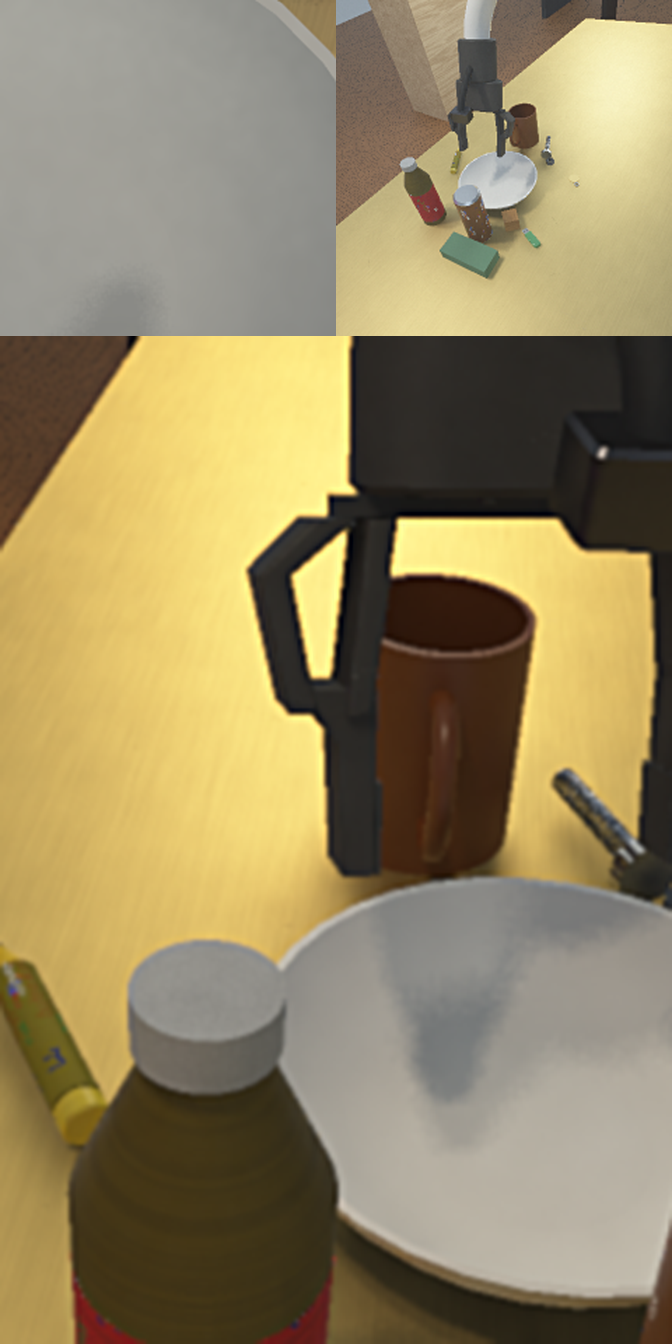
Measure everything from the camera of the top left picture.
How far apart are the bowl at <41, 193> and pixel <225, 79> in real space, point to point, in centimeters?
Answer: 6.0
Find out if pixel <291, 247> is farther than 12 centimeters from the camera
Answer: yes
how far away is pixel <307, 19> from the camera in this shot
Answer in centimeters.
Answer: 23.2
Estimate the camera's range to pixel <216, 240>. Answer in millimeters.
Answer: 226
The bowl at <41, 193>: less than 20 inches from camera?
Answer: yes
